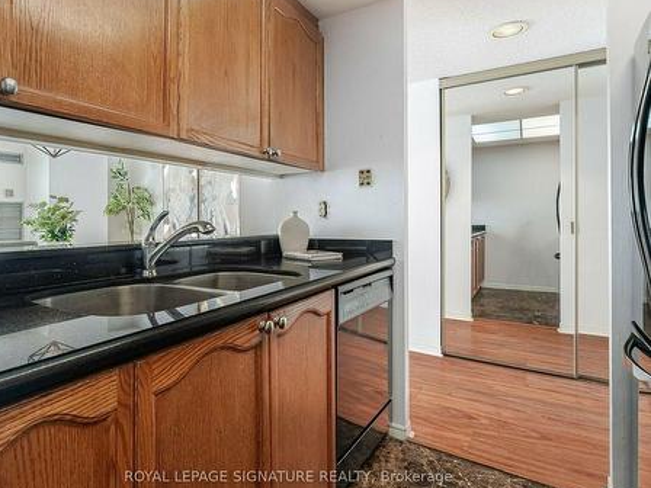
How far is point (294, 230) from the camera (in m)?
1.97
